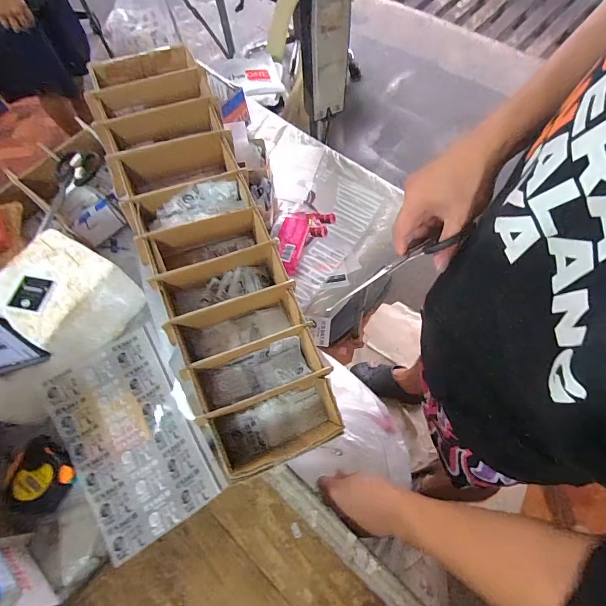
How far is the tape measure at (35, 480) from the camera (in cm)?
44.7
